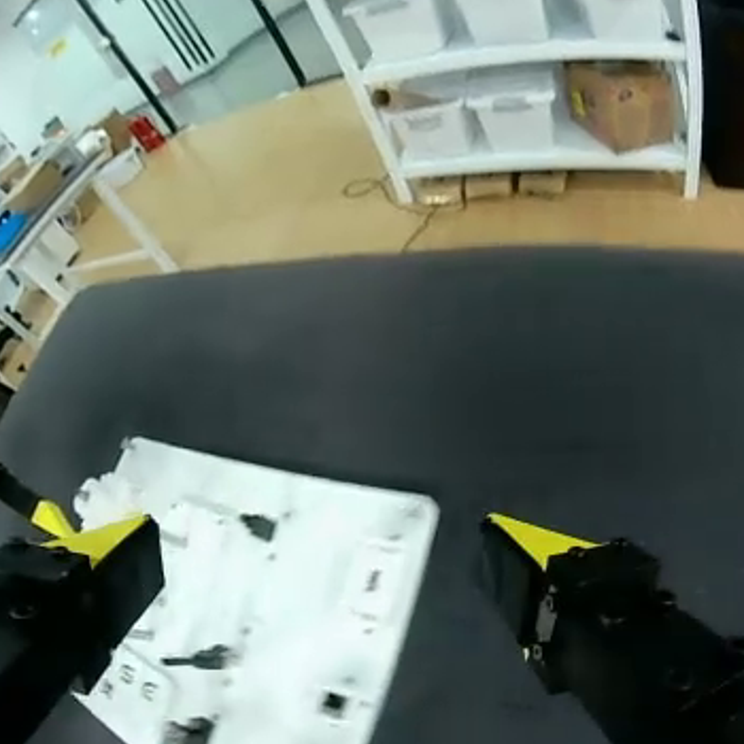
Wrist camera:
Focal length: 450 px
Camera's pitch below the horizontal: 51°
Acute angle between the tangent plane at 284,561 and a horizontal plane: 0°
